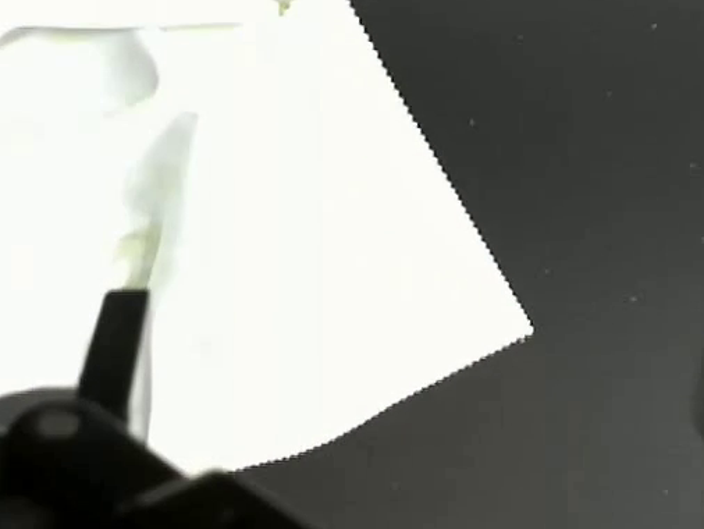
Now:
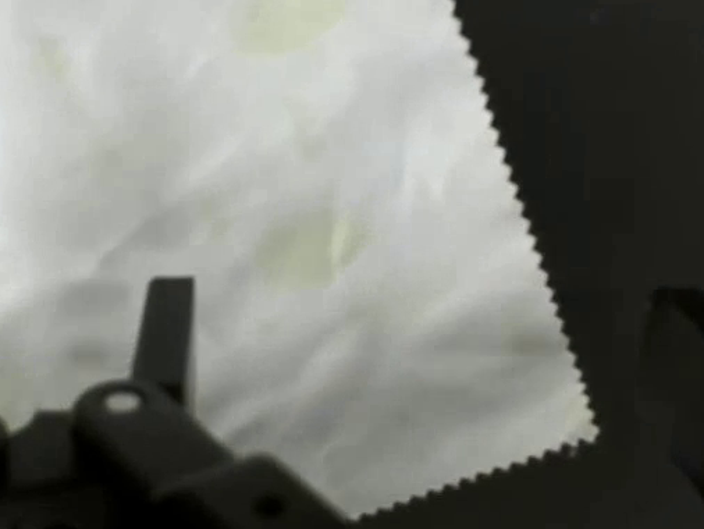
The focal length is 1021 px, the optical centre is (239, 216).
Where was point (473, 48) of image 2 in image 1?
[447, 175]
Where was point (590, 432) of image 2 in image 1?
[526, 333]
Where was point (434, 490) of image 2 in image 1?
[459, 368]
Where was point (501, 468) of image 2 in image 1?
[489, 353]
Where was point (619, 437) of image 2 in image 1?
[542, 331]
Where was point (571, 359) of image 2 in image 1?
[513, 300]
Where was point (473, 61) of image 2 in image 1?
[448, 181]
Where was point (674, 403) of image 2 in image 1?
on the gripper
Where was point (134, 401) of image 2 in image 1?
on the gripper
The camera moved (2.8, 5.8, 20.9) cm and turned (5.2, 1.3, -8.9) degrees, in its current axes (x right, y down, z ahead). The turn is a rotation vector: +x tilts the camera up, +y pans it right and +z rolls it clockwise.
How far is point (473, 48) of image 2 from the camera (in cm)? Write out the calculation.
Match in image 1: (447, 175)
Lens distortion: small
Without the rotation = (447, 175) rotated by (-5.2, -1.3, 8.9) degrees = (420, 298)
Disparity in y = 298 − 48 = 250 px
Pixels from centre = 298 − 216 = 82 px
Depth = (focal length × move down − pixels from centre × move ahead) ÷ disparity = (1021 × 5.8 − 82 × 20.9) ÷ 250 = (5921.8 − 1713.8) ÷ 250 = 4208 ÷ 250 = 16.8 cm
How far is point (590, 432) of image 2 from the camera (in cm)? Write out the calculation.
Match in image 1: (526, 333)
Lens distortion: small
Without the rotation = (526, 333) rotated by (-5.2, -1.3, 8.9) degrees = (477, 469)
Disparity in x = 477 − 590 = -113 px
Pixels from centre = 477 − 239 = 238 px
Depth = (focal length × move right − pixels from centre × move ahead) ÷ disparity = (1021 × 2.8 − 238 × 20.9) ÷ (-113) = (2858.8 − 4974.2) ÷ (-113) = -2115.4 ÷ (-113) = 18.7 cm
